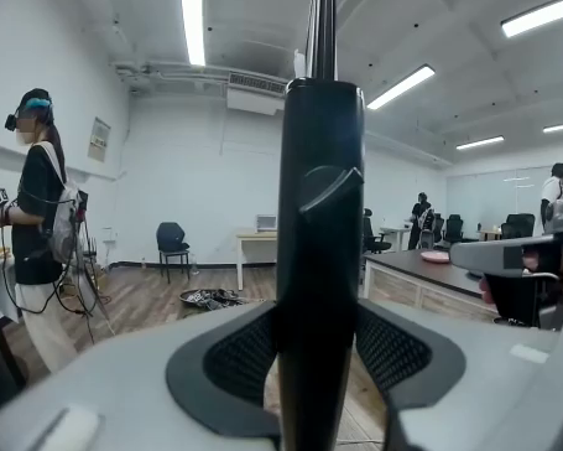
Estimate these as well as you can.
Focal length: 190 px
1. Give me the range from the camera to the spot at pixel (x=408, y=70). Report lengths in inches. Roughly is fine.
About 87 in from the camera.
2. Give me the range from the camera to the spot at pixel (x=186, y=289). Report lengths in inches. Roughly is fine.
About 98 in from the camera.
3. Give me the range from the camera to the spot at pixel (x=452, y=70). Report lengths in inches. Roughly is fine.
About 71 in from the camera.
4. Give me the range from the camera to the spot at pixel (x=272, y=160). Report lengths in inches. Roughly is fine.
About 139 in from the camera.
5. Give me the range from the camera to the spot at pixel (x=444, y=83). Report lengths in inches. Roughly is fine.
About 87 in from the camera.
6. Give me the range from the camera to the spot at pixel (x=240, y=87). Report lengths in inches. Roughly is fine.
About 99 in from the camera.
